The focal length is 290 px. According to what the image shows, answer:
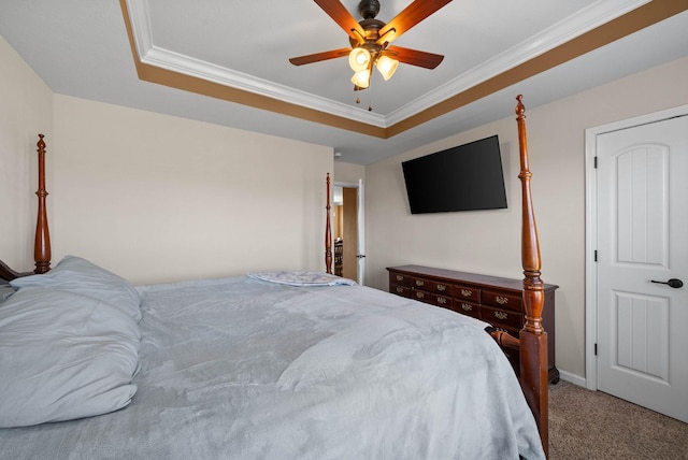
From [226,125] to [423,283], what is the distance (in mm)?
2878

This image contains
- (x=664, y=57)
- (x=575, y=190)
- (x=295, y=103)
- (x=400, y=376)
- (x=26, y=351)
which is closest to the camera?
(x=26, y=351)

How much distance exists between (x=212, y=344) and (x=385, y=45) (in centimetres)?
184

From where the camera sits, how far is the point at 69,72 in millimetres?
2201

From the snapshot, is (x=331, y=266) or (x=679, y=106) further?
(x=331, y=266)

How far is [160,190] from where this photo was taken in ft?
9.77

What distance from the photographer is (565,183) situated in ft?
8.64

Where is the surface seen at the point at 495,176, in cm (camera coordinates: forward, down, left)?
(308, -56, -159)

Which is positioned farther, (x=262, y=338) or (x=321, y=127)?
(x=321, y=127)

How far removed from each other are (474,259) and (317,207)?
210cm

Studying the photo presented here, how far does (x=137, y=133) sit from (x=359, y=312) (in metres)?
2.85

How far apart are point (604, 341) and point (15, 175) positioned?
460 centimetres

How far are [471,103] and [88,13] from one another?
283cm

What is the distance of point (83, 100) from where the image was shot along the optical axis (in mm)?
2641

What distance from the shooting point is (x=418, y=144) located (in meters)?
3.94

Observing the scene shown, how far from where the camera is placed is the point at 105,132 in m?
2.74

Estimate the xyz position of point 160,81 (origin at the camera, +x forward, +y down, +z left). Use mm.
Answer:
(2381, -1211, 1491)

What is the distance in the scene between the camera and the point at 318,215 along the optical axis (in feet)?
13.3

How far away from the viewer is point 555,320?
106 inches

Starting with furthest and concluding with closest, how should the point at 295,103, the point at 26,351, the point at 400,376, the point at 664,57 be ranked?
the point at 295,103 → the point at 664,57 → the point at 400,376 → the point at 26,351

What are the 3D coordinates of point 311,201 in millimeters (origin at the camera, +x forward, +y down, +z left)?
(4008, -390, 449)

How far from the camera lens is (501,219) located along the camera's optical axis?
313cm

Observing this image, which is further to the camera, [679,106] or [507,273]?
[507,273]
